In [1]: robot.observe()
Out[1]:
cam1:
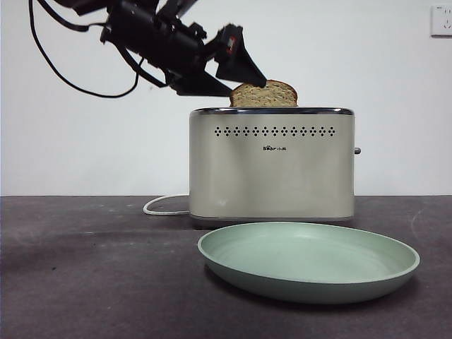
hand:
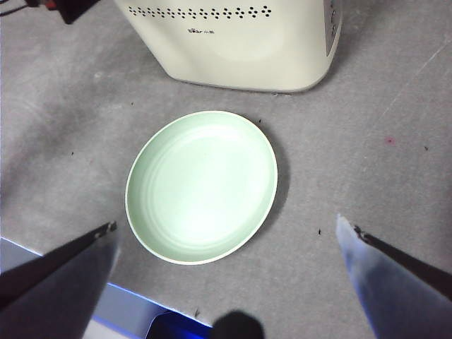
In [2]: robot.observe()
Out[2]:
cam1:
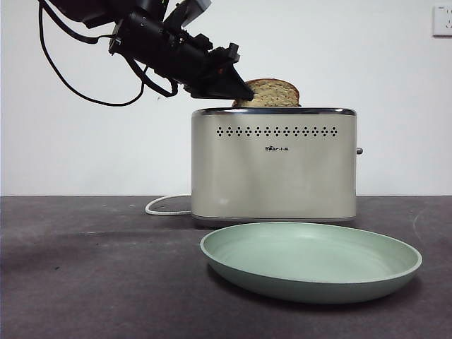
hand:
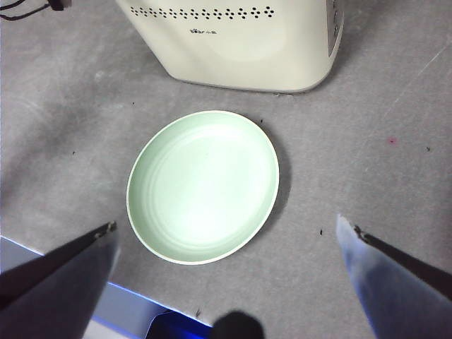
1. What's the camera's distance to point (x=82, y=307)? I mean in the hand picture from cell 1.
approximately 102 mm
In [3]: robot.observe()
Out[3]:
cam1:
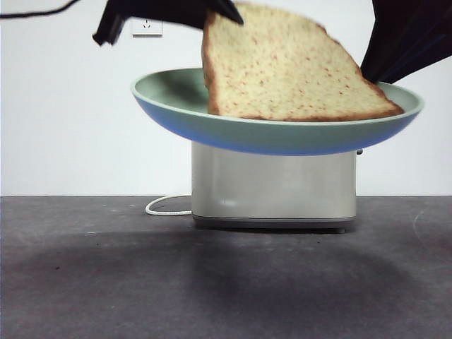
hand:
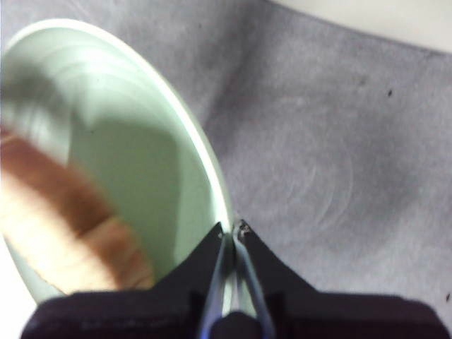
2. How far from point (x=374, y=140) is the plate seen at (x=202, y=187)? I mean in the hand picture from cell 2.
approximately 215 mm
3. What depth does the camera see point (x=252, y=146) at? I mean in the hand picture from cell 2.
approximately 411 mm
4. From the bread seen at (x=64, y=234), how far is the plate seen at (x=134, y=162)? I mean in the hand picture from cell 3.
approximately 52 mm
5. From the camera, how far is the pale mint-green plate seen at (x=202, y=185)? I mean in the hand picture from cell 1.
approximately 411 mm
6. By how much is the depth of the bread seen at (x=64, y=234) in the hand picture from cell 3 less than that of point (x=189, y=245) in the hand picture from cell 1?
221 mm
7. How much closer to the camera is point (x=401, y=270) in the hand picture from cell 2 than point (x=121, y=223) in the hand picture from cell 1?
333 mm
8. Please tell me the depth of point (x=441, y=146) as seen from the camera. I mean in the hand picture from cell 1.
approximately 348 mm
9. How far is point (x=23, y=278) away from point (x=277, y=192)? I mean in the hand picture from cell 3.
approximately 202 mm
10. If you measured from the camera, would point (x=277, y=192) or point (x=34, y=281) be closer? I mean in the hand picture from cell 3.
point (x=34, y=281)
